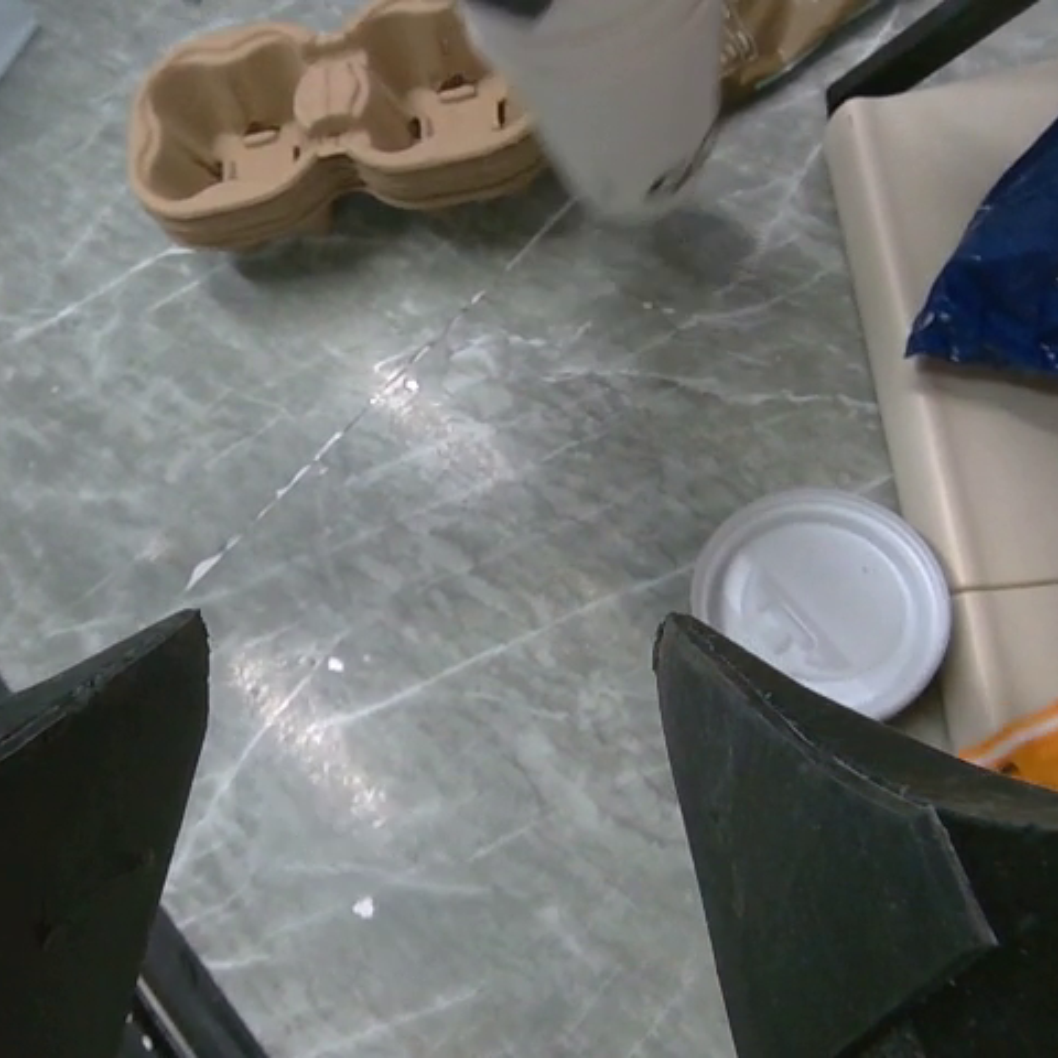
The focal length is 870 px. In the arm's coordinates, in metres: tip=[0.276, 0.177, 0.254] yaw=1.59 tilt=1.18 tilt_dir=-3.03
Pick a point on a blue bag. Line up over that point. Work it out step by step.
Blue bag: at (1043, 292)
Going straight down, the gripper lands at: (584, 725)
Error right in the image ≈ 0.180 m
Error up in the image ≈ 0.145 m
Image right, in the arm's axes = (cos(yaw), sin(yaw)) = (cos(1.59), sin(1.59)) = (-0.019, 1.000)
Image up, in the arm's axes = (-sin(yaw), cos(yaw)) = (-1.000, -0.019)
Move = error right * image right + error up * image up = 0.180 * (-0.019, 1.000) + 0.145 * (-1.000, -0.019) = (-0.148, 0.177) m
New position = tip + move = (0.276, 0.177) + (-0.148, 0.177) = (0.128, 0.354) m
Length of the move = sqrt((-0.148)^2 + 0.177^2) = 0.231 m
Lined up before moving (within 0.02 m)? 0.231 >= 0.02, so no
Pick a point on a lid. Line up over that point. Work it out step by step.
Lid: at (812, 578)
Going straight down, the gripper lands at: (584, 725)
Error right in the image ≈ 0.095 m
Error up in the image ≈ 0.053 m
Image right, in the arm's axes = (cos(yaw), sin(yaw)) = (cos(1.59), sin(1.59)) = (-0.019, 1.000)
Image up, in the arm's axes = (-sin(yaw), cos(yaw)) = (-1.000, -0.019)
Move = error right * image right + error up * image up = 0.095 * (-0.019, 1.000) + 0.053 * (-1.000, -0.019) = (-0.055, 0.094) m
New position = tip + move = (0.276, 0.177) + (-0.055, 0.094) = (0.221, 0.271) m
Length of the move = sqrt((-0.055)^2 + 0.094^2) = 0.109 m
Lined up before moving (within 0.02 m)? 0.109 >= 0.02, so no
